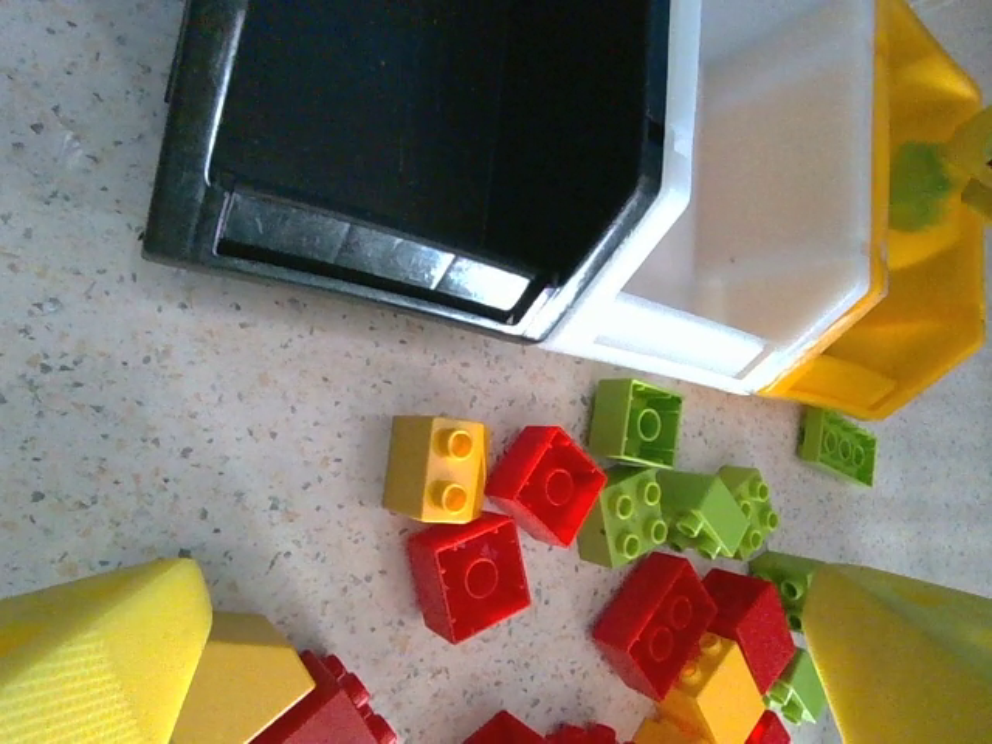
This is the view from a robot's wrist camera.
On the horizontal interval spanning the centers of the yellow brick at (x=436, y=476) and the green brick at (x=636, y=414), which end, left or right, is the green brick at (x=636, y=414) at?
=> right
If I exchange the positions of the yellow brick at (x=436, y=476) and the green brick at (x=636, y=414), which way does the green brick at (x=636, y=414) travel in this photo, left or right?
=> left
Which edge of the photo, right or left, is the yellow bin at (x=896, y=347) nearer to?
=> right
